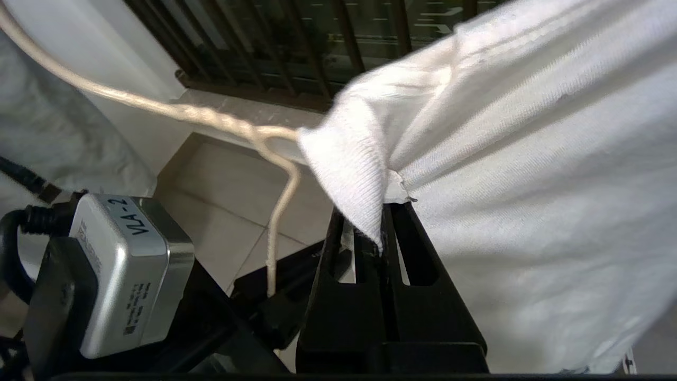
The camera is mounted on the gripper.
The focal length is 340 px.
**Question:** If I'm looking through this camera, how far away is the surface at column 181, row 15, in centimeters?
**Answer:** about 104.9 cm

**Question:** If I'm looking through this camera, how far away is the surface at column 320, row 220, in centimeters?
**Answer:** about 119.4 cm

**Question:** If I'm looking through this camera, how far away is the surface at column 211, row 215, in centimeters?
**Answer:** about 137.1 cm

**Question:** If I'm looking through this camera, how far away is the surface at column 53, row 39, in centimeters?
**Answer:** about 106.3 cm

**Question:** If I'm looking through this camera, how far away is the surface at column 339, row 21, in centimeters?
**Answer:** about 70.9 cm

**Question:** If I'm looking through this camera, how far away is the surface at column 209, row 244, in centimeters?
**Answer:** about 129.9 cm

